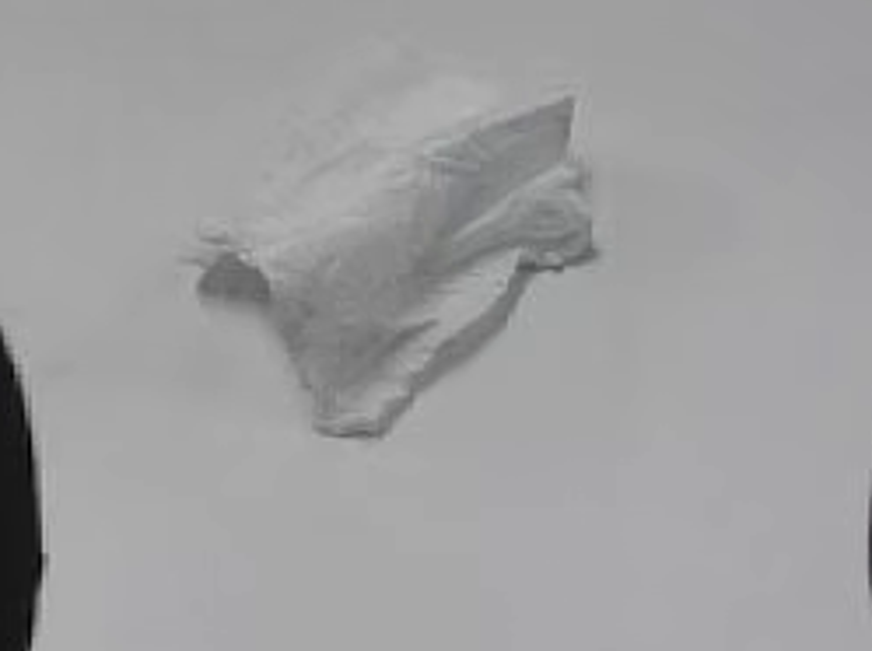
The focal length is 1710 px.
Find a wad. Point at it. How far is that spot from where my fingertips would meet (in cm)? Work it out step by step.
Where the fingertips would meet: pixel (471, 457), depth ≈ 12.1 cm
Wad: pixel (404, 222), depth ≈ 36.2 cm
Forward = object depth - fingertip depth = 36.2 - 12.1 = 24.1 cm
Right of the fingertips ≈ -1.6 cm
Down from the fingertips ≈ 0.1 cm
Total distance = √(forward² + right² + down²) = √(24.1² + (-1.6)² + 0.1²) = 24.2 cm
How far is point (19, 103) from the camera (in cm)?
39.4
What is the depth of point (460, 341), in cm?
35.8
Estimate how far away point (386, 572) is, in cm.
32.5
